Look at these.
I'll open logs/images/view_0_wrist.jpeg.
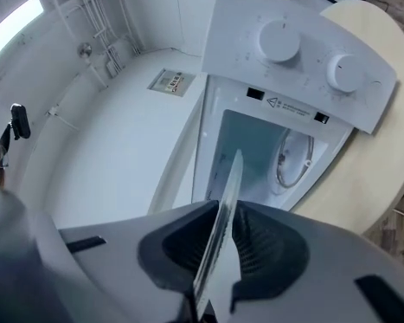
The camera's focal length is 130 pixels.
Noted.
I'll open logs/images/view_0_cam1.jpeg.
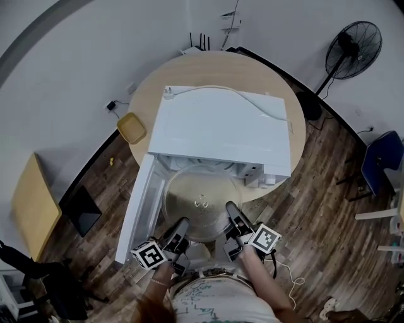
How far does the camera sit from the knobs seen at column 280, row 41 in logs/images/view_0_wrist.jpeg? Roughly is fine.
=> 3 inches
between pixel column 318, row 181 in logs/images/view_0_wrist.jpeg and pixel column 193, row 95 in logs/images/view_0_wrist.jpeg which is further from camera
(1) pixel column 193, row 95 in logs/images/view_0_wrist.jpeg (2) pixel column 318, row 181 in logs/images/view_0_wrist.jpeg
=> 1
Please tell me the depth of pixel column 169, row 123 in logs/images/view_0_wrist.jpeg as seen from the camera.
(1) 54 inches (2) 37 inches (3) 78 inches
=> 1
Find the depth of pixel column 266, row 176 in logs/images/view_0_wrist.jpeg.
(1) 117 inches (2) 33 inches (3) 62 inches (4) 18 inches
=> 4
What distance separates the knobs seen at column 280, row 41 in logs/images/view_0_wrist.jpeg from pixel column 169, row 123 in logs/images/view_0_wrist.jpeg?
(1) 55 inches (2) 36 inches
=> 1
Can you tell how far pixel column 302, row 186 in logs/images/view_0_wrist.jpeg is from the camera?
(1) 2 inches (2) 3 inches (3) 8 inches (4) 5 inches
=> 3
